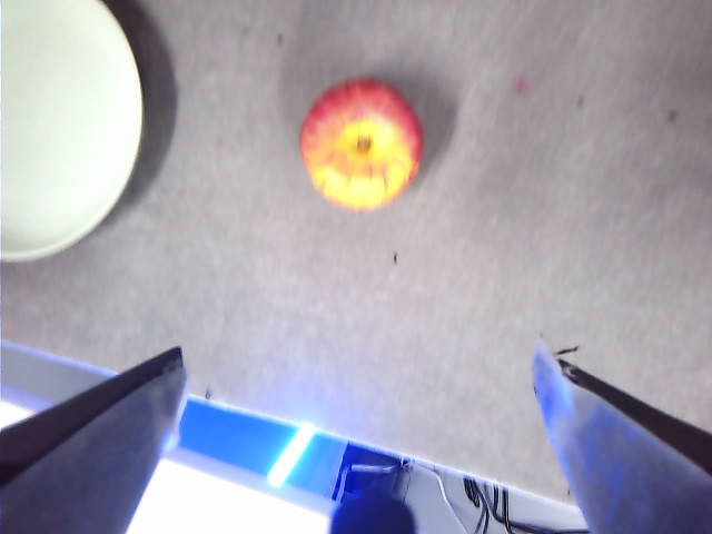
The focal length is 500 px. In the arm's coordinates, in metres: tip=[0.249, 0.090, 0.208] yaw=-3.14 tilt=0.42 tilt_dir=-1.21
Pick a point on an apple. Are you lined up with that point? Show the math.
Apple: at (362, 144)
Where the gripper would land: (408, 310)
Offset right in the image ~ -0.023 m
Offset up in the image ~ 0.094 m
Image right, in the arm's axes = (cos(yaw), sin(yaw)) = (cos(-3.14), sin(-3.14)) = (-1.000, -0.002)
Image up, in the arm's axes = (-sin(yaw), cos(yaw)) = (0.002, -1.000)
Move = offset right * image right + offset up * image up = -0.023 * (-1.000, -0.002) + 0.094 * (0.002, -1.000) = (0.023, -0.094) m
Goal = tip + move = (0.249, 0.090) + (0.023, -0.094) = (0.272, -0.004) m
Length of the move = sqrt(0.023**2 + (-0.094)**2) = 0.097 m
Lined up (within 0.02 m)? 0.097 >= 0.02, so no
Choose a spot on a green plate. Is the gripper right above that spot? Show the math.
Green plate: at (56, 124)
Where the gripper would land: (408, 310)
Offset right in the image ~ -0.252 m
Offset up in the image ~ 0.127 m
Image right, in the arm's axes = (cos(yaw), sin(yaw)) = (cos(-3.14), sin(-3.14)) = (-1.000, -0.002)
Image up, in the arm's axes = (-sin(yaw), cos(yaw)) = (0.002, -1.000)
Move = offset right * image right + offset up * image up = -0.252 * (-1.000, -0.002) + 0.127 * (0.002, -1.000) = (0.252, -0.126) m
Goal = tip + move = (0.249, 0.090) + (0.252, -0.126) = (0.501, -0.036) m
Length of the move = sqrt(0.252**2 + (-0.126)**2) = 0.282 m
Lined up (within 0.02 m)? 0.282 >= 0.02, so no
